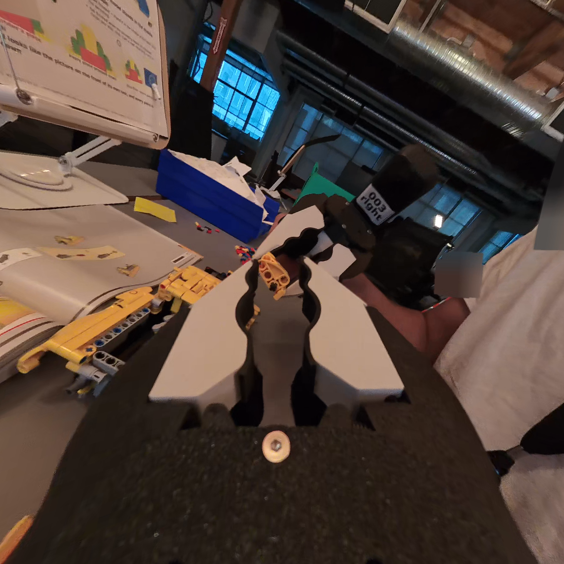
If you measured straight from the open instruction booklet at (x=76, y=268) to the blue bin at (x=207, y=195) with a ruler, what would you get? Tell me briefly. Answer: About 0.387 meters.
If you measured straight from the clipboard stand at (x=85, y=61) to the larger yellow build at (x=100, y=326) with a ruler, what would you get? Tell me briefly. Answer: About 0.359 meters.
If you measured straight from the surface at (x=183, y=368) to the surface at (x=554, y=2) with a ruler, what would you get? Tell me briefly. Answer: About 4.441 meters.
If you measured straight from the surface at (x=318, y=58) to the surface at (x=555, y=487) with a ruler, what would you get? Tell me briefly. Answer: About 6.098 meters.
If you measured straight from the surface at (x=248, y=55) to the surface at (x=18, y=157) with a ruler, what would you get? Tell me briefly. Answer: About 6.408 meters.
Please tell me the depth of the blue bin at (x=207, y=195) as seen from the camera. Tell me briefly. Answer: Close to 0.568 meters.
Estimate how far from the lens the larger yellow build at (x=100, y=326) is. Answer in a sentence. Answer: It's roughly 0.175 meters from the lens.
